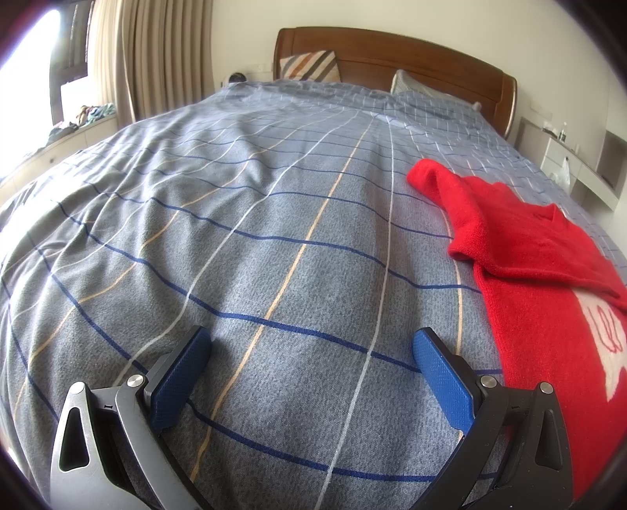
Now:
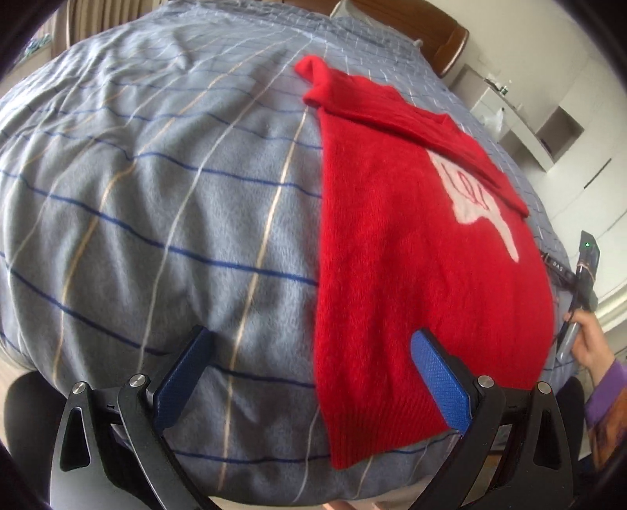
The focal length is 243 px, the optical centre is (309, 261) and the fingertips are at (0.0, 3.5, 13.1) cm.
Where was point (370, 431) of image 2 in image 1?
out of view
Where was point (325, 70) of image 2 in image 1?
[460, 188]
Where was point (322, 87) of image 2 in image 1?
[473, 229]
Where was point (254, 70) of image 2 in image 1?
[364, 190]
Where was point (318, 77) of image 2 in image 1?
[455, 203]
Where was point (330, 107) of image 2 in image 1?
[491, 266]
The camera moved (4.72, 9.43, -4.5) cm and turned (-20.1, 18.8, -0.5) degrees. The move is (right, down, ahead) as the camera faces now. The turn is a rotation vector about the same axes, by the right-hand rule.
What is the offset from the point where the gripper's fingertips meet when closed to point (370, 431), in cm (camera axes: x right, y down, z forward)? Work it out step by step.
In image 1: out of view, so can't triangulate
Depth: about 9.0 cm
Right of the camera: about 2.8 cm
Down from the camera: about 7.9 cm
Offset = (right, down, depth) - fingertips = (2.8, 7.9, 9.0) - (0.0, 3.5, 13.1) = (2.8, 4.4, -4.1) cm
Between the fingers? no
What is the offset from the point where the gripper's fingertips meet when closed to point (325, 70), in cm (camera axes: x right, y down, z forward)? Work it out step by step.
In image 1: (460, 188)
Lens distortion: too large to triangulate
Depth: about 19.5 cm
Right of the camera: about 1.7 cm
Down from the camera: about -19.9 cm
Offset = (right, down, depth) - fingertips = (1.7, -19.9, 19.5) - (0.0, 3.5, 13.1) = (1.7, -23.4, 6.4) cm
Between the fingers? no
